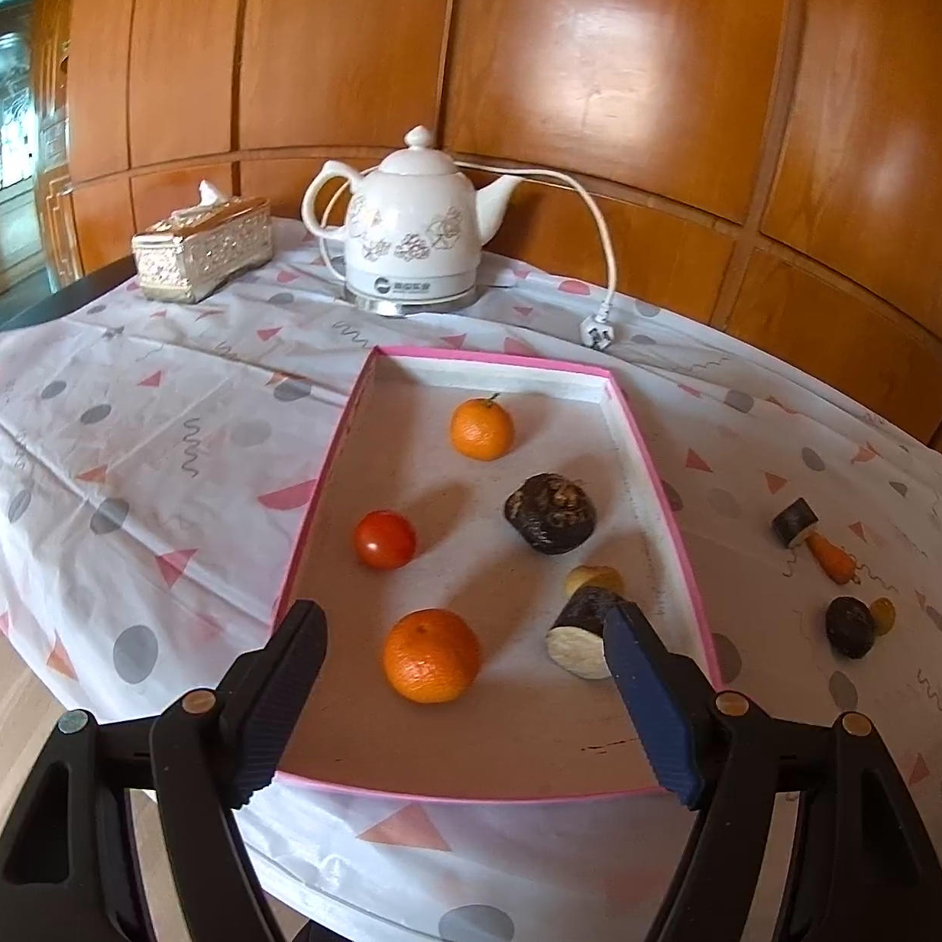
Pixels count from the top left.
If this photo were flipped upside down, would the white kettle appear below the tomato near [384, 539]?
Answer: yes
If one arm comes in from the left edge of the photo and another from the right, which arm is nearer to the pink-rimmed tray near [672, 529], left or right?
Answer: right
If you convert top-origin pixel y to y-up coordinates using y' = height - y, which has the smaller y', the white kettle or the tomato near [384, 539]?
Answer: the tomato
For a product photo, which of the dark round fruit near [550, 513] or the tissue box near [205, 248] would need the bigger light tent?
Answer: the tissue box
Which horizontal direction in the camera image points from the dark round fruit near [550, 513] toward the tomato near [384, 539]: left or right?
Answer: left
